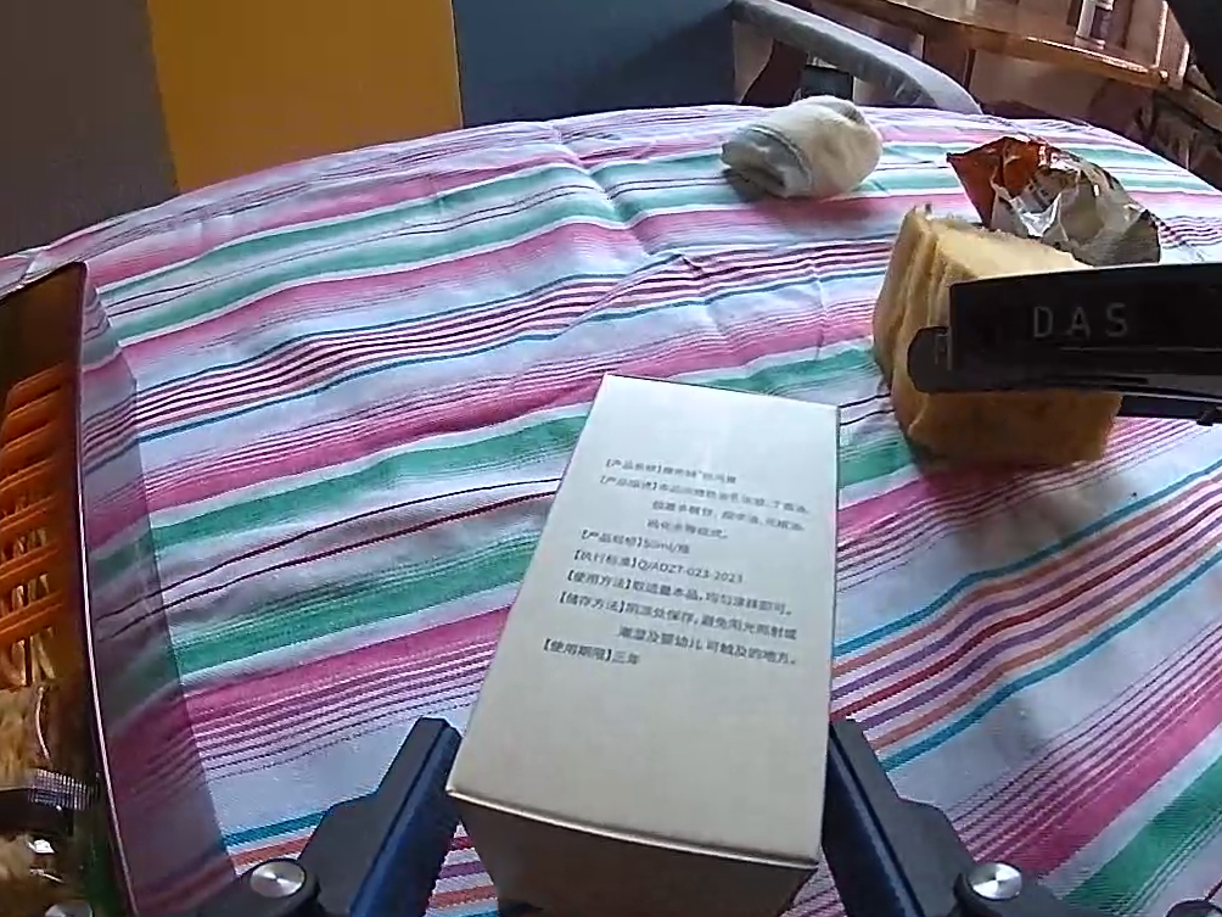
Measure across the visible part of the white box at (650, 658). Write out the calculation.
Physical size ~ 4.7 cm
Edge pixels: (500, 637), (829, 685)
Apparent size = sqrt((829 - 500)**2 + (685 - 637)**2) = 332 px
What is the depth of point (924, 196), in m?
0.346
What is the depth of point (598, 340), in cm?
24.7
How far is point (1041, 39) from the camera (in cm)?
72.5
